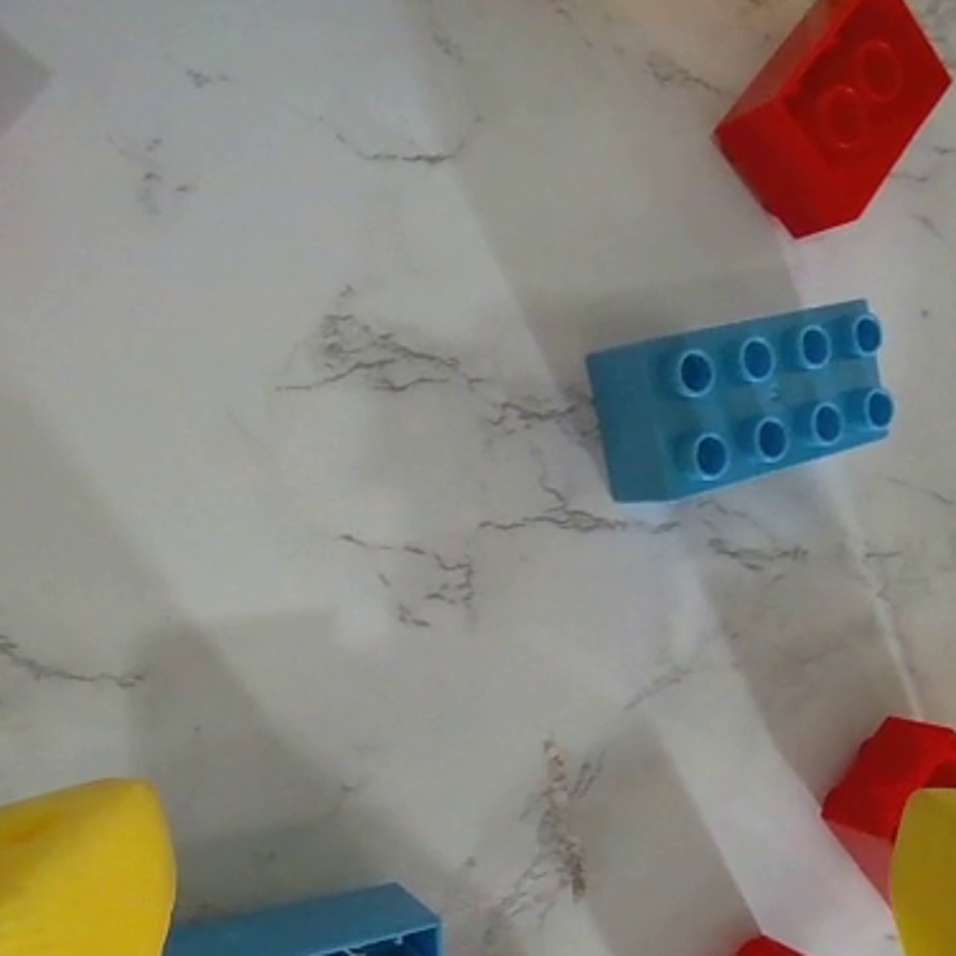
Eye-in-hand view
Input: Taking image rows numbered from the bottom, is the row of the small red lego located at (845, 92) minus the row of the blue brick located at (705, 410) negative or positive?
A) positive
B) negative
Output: A) positive
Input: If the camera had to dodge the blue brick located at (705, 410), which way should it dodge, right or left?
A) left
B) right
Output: A) left
